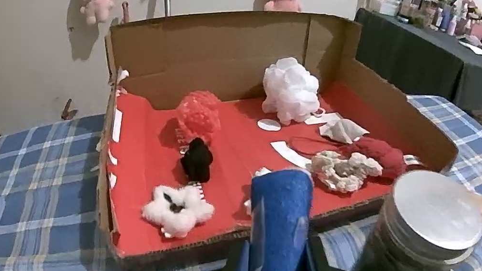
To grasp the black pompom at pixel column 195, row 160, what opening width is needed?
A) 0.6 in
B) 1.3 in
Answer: B) 1.3 in
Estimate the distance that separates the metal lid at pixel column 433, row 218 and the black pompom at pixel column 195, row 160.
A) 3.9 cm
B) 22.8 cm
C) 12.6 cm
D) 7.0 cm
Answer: B) 22.8 cm
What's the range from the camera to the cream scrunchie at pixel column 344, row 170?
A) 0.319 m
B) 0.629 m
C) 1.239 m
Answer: A) 0.319 m
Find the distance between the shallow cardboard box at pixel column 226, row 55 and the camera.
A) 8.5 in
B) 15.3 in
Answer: B) 15.3 in
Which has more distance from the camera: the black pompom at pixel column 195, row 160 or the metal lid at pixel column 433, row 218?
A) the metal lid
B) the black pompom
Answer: B) the black pompom
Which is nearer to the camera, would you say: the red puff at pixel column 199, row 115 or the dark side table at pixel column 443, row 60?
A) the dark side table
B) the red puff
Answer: B) the red puff
